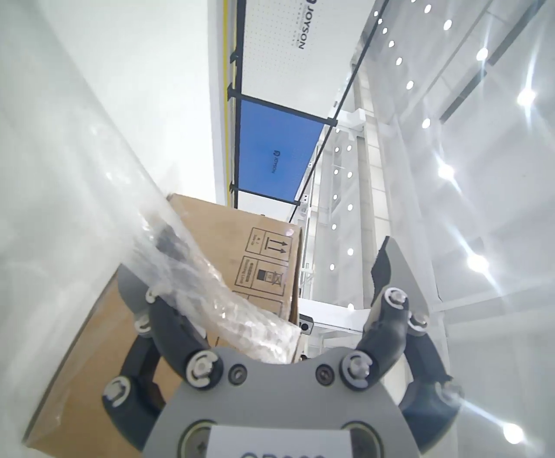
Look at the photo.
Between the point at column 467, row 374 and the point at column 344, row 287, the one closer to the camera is the point at column 467, row 374.
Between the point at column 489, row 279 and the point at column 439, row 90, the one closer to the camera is the point at column 489, row 279.
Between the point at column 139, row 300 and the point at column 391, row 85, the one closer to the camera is the point at column 139, row 300.
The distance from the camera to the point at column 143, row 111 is 0.17 meters.
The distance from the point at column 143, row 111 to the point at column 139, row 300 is 0.17 meters.
